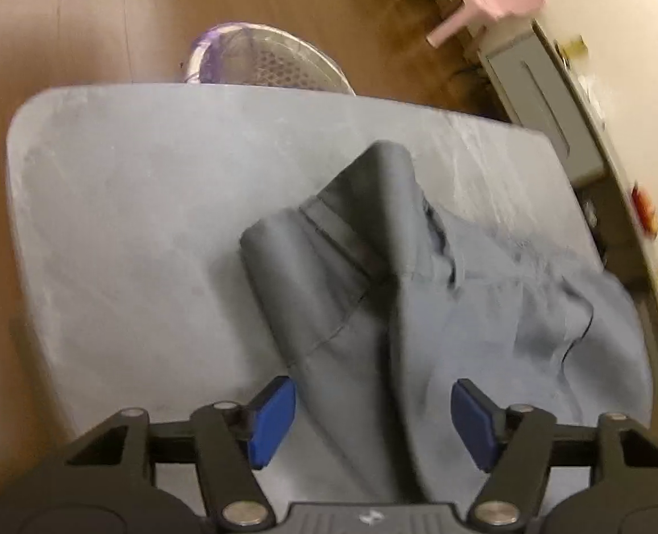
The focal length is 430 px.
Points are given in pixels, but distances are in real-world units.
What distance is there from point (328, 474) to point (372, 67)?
4.274 ft

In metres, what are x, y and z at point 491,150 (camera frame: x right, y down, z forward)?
(0.165, -0.124, 0.408)

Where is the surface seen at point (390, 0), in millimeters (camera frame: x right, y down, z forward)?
(234, -1143, 1548)

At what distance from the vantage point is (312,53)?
54.8 cm

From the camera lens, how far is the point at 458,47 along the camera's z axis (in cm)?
177.4

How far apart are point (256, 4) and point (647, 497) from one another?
1.245 m

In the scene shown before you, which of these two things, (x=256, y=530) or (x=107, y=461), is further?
(x=107, y=461)

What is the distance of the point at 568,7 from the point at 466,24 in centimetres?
54.2

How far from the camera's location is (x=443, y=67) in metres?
1.615

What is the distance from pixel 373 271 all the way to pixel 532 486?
137 millimetres

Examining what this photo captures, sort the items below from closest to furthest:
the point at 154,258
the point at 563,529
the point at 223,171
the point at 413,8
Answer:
the point at 563,529 → the point at 154,258 → the point at 223,171 → the point at 413,8

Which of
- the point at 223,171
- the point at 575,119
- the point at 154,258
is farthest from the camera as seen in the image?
the point at 575,119

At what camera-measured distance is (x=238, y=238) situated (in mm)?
186

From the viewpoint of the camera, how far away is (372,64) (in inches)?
49.54

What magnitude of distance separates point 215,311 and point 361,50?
1.295 metres

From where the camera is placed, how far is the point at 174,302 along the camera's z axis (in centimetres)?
15.9

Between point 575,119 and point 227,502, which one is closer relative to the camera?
point 227,502

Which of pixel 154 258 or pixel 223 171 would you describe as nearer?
pixel 154 258

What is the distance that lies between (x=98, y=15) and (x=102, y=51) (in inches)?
4.51

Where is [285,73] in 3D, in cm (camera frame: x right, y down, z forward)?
(-6.6, -27.4, 55.7)

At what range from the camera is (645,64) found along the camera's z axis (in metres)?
1.291

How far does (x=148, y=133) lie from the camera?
17.0 centimetres

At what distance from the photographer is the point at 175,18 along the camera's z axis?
0.808 metres
